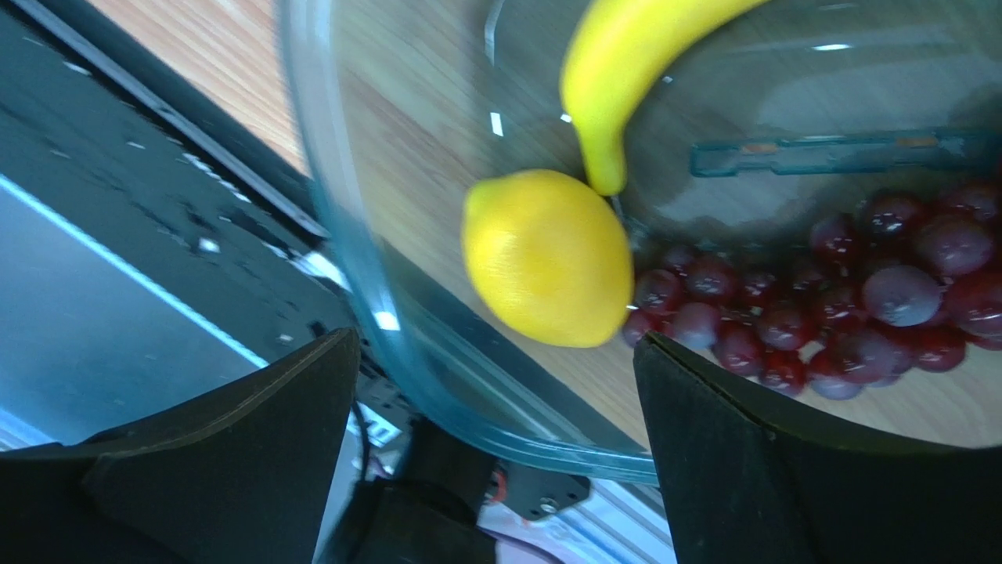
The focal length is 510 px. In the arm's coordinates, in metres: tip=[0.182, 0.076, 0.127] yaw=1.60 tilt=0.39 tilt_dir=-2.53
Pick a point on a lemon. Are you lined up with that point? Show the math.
Lemon: pixel (547, 258)
Spot straight below the gripper: (526, 245)
Offset right in the picture: about 0.009 m
Offset up in the picture: about -0.004 m
Picture right, in the arm's axes = (cos(yaw), sin(yaw)) = (cos(1.60), sin(1.60)) = (-0.029, 1.000)
Picture up, in the arm's axes = (-sin(yaw), cos(yaw)) = (-1.000, -0.029)
Move = offset right * picture right + offset up * picture up = 0.009 * (-0.029, 1.000) + (-0.004) * (-1.000, -0.029) = (0.004, 0.009) m
New position = tip + move = (0.182, 0.076) + (0.004, 0.009) = (0.186, 0.085) m
Distance to move = sqrt(0.004^2 + 0.009^2) = 0.010 m
Lined up (within 0.02 m)? 0.010 < 0.02, so yes
